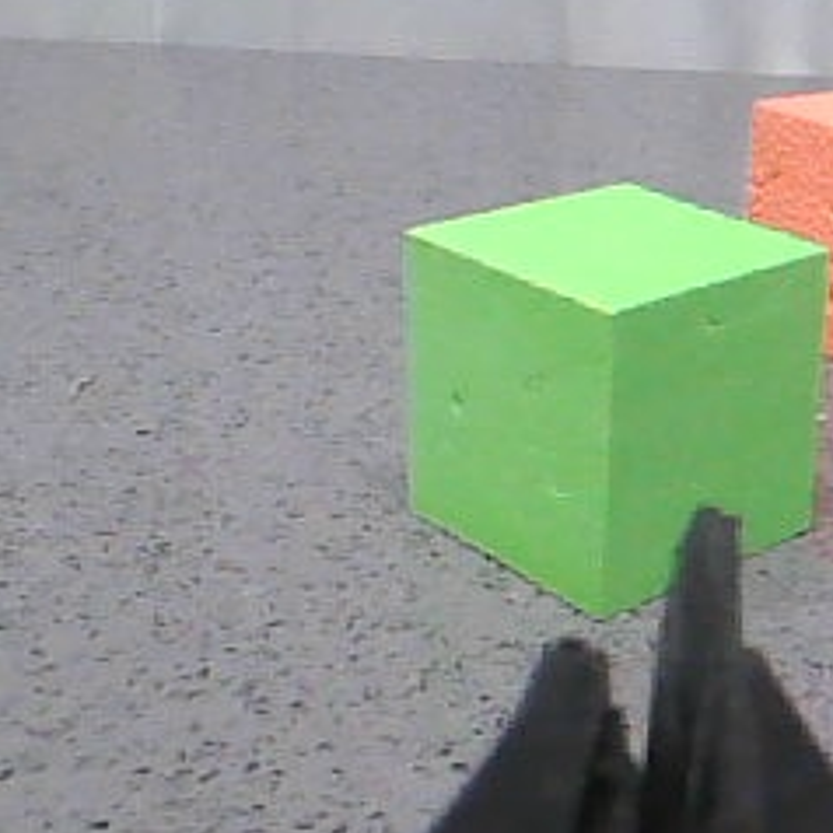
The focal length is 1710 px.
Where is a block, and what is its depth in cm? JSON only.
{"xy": [617, 341], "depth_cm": 30.1}
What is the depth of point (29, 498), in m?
0.357
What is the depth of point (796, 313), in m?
0.334
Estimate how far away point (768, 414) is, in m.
0.337
